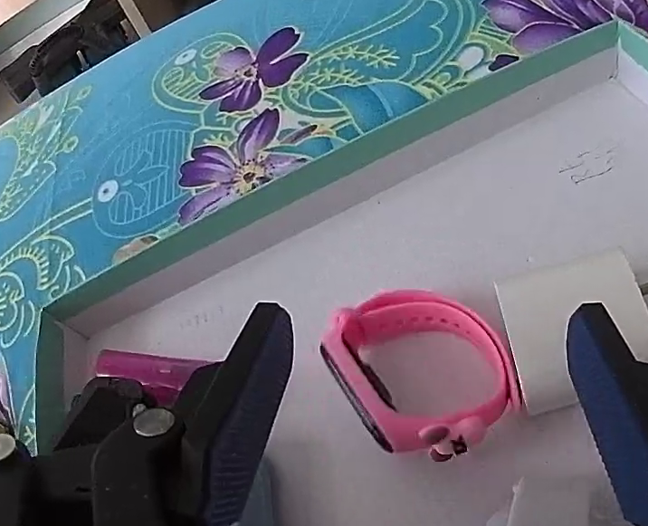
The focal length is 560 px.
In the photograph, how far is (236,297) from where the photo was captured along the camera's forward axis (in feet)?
0.762

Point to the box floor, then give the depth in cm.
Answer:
[519,183], 20.8 cm

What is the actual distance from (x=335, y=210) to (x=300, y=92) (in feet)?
0.282

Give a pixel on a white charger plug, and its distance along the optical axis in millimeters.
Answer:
[538,316], 152 millimeters

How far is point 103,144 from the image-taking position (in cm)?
32.4

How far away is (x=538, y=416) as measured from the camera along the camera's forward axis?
16.3 centimetres

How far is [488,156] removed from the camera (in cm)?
21.9

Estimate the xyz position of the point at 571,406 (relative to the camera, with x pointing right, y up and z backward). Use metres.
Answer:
(0.076, -0.048, -0.160)

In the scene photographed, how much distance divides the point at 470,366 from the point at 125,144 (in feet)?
0.786

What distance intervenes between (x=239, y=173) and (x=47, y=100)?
22.4 centimetres

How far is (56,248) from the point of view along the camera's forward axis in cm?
29.8

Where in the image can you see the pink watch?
[428, 368]

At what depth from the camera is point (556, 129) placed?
213 mm

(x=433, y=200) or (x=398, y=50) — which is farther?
(x=398, y=50)

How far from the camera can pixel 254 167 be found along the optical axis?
0.886ft

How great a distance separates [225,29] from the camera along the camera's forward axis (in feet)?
1.102

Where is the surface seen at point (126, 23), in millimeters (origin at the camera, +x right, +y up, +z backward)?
(-522, 572, -1248)

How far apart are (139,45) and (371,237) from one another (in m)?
0.263
